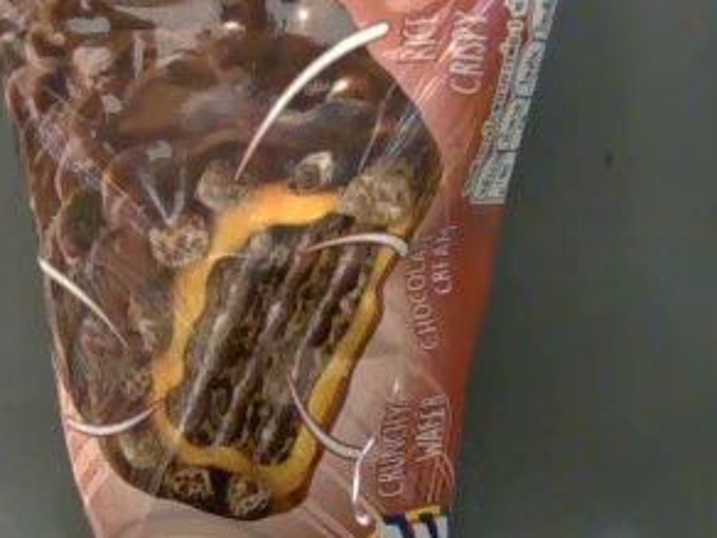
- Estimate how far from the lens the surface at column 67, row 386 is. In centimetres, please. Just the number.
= 6.9
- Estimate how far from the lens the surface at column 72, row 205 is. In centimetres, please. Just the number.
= 6.6
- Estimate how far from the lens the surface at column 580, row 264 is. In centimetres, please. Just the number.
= 8.9
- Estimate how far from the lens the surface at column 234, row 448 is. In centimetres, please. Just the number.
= 6.6
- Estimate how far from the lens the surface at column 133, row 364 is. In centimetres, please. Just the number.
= 6.7
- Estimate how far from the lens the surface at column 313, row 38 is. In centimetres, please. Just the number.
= 6.6
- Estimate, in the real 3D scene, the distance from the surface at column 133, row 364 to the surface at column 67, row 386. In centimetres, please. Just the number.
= 0.8
